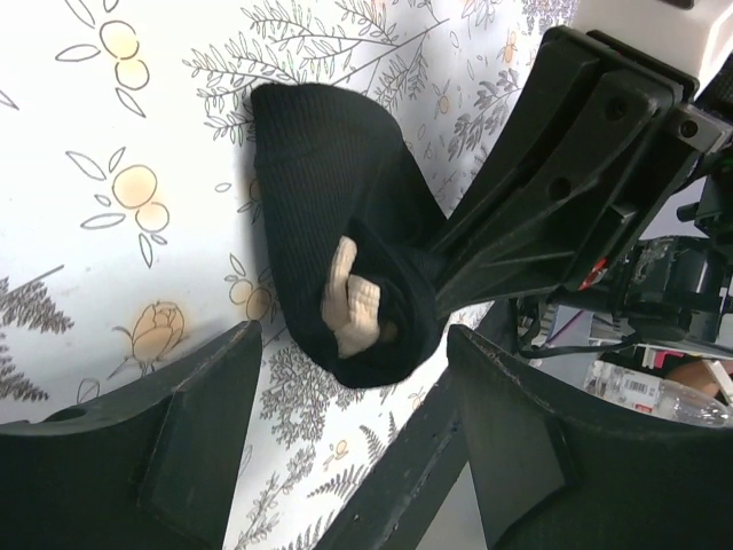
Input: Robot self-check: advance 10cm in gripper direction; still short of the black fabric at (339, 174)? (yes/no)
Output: No
